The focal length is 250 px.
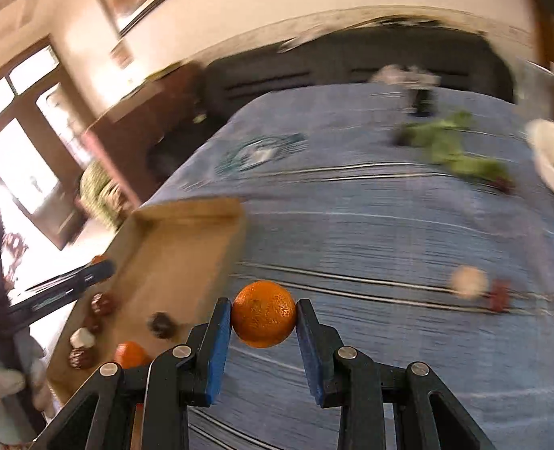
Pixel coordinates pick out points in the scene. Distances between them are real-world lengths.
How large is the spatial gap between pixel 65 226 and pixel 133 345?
10.566 ft

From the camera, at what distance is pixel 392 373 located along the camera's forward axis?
0.215 ft

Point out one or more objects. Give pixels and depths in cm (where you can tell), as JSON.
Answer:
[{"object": "tray", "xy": [168, 257], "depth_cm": 29.2}, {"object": "date", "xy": [499, 294]}, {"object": "tangerine", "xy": [129, 355], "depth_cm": 17.6}, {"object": "dark round fruit", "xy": [160, 323], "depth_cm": 20.5}]

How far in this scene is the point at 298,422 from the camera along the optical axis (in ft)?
0.447

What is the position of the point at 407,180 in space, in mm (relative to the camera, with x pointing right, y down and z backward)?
(154, -54, -260)

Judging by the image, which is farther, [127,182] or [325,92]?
[127,182]

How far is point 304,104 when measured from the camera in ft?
1.679

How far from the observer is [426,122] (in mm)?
334

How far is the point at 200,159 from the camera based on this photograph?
45.4cm

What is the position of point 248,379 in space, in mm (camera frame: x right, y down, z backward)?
(-22, 124, -170)

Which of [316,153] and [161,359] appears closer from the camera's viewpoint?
[161,359]

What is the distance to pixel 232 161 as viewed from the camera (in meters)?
0.418

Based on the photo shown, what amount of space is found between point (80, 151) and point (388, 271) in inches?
140.73

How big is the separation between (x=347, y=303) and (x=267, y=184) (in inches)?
7.84

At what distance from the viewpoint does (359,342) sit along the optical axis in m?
0.168

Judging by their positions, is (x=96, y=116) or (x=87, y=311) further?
(x=96, y=116)

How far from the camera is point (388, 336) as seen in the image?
16.3 centimetres

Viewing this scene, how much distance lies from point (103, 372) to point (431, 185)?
0.311 m
